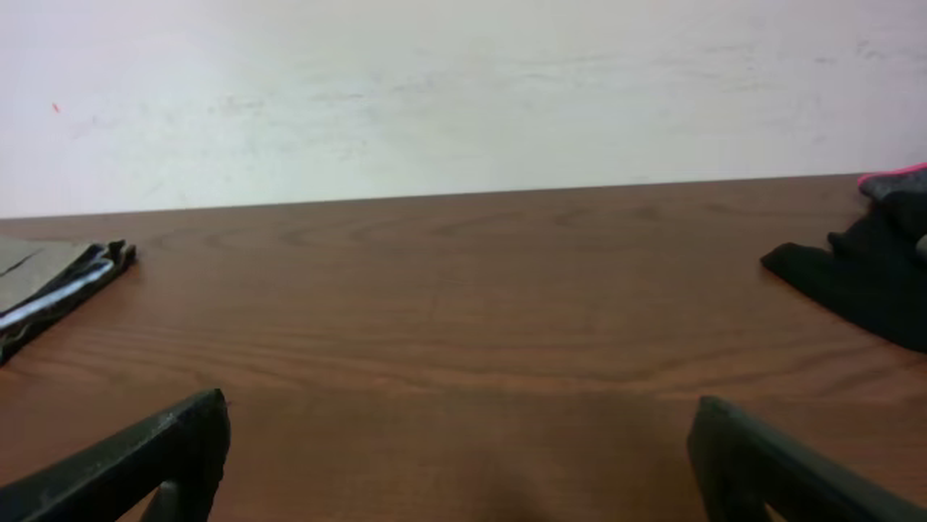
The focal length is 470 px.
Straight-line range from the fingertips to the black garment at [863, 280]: 40.8 centimetres.
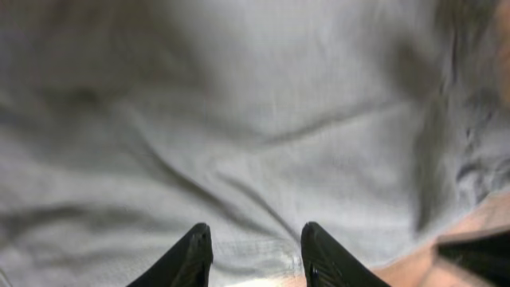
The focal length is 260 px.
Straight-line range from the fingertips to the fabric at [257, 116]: 11.7 centimetres.
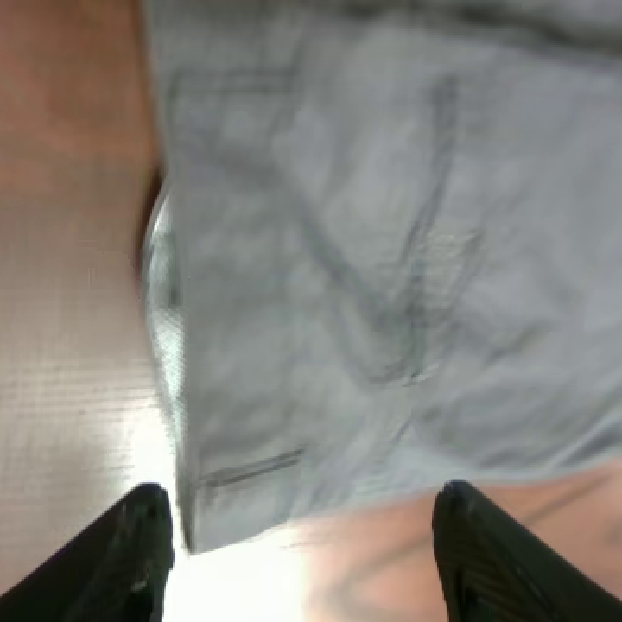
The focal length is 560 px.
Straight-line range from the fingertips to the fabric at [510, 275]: 21.6 centimetres.
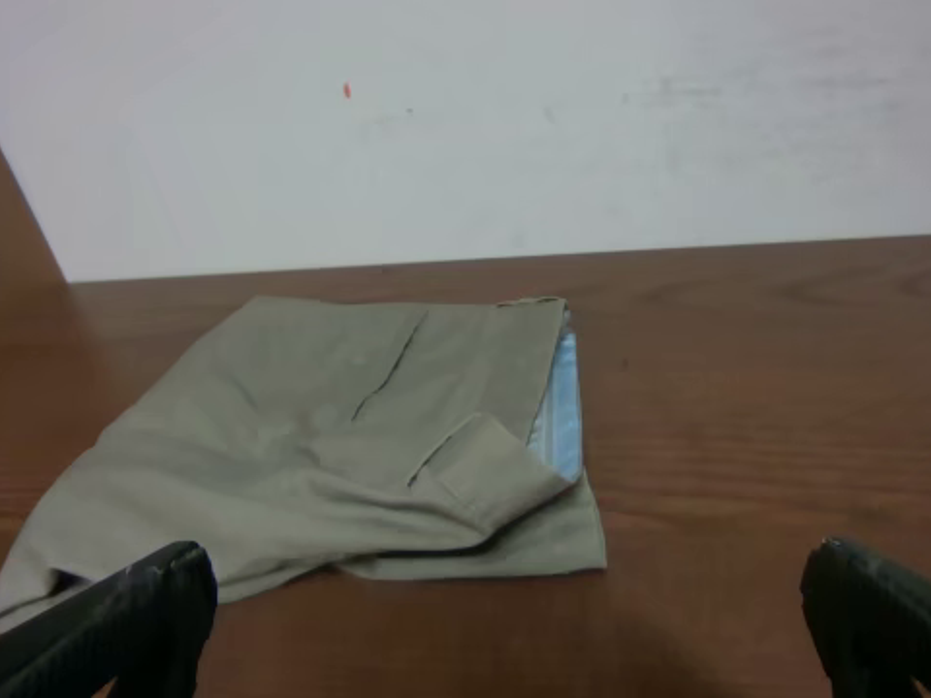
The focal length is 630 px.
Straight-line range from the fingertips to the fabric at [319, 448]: 27.7 centimetres.
